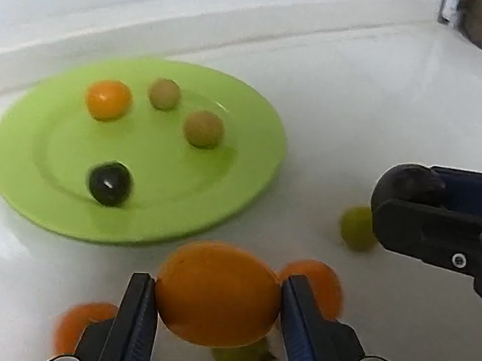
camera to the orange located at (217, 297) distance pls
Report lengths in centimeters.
Approximately 10.8 cm.
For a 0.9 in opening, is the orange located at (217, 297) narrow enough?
Nope.
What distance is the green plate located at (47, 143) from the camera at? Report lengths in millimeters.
Approximately 317 mm.
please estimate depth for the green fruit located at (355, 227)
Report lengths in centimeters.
Approximately 25.8 cm.
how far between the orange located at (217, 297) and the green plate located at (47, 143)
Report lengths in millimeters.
Approximately 253 mm.
